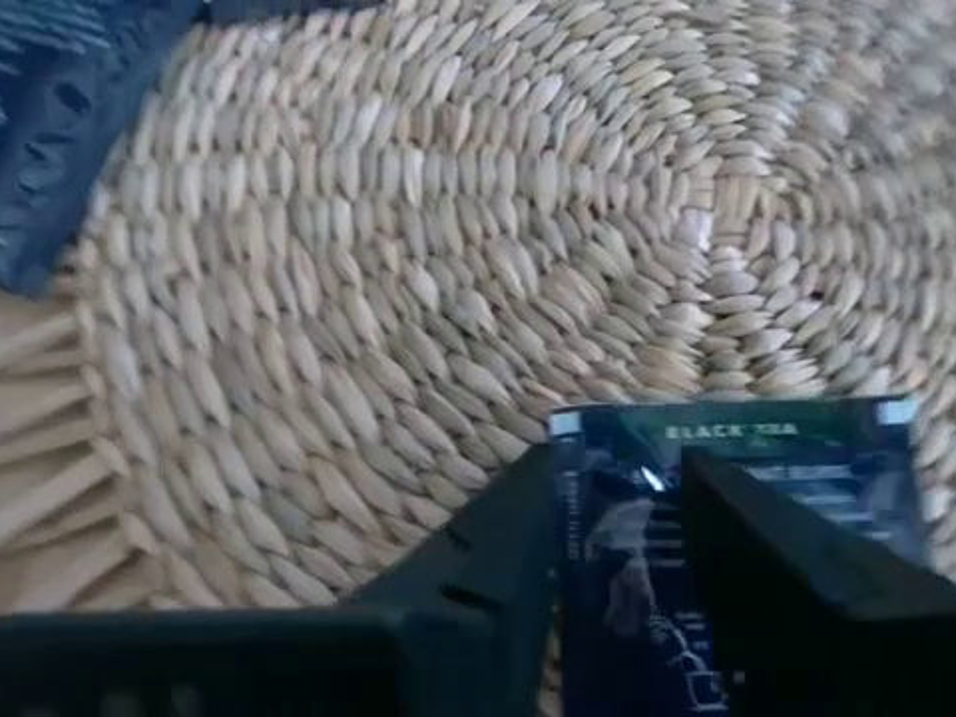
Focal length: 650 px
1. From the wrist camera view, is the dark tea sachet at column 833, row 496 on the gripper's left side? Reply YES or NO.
NO
